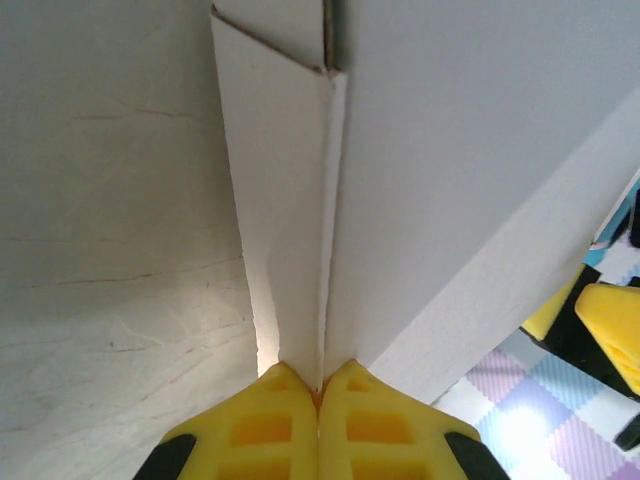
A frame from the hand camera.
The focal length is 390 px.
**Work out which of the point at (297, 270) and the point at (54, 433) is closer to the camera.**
the point at (297, 270)

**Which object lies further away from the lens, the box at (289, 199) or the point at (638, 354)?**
the point at (638, 354)

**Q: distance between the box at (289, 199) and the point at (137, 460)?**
4.6 in

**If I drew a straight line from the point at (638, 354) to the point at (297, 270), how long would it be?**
7.2 in

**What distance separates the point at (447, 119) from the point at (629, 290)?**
6.7 in

